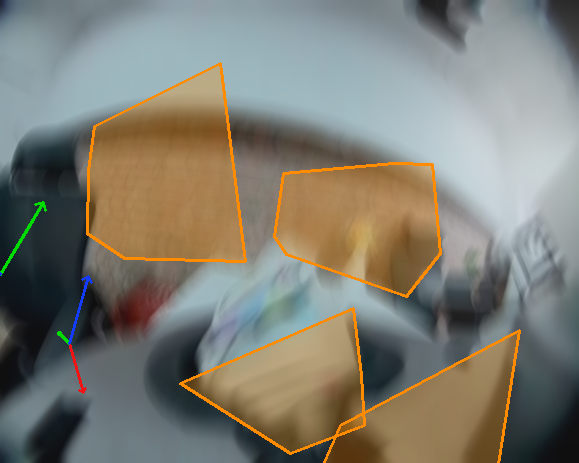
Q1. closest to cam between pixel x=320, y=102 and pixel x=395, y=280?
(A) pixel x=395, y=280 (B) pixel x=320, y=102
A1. (B)

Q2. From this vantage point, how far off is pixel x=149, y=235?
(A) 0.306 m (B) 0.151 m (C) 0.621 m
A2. (C)

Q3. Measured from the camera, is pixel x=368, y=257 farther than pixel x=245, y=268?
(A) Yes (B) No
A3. (A)

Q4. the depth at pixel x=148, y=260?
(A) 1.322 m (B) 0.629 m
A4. (B)

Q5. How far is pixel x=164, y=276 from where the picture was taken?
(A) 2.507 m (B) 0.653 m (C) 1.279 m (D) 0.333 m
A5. (B)

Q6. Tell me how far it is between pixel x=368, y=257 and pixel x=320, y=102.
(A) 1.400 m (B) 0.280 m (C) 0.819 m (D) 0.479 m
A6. (C)

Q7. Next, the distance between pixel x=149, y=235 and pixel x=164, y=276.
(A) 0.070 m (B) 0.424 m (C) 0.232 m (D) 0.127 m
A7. (C)

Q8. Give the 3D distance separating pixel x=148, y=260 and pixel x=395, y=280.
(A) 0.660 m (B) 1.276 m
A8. (B)

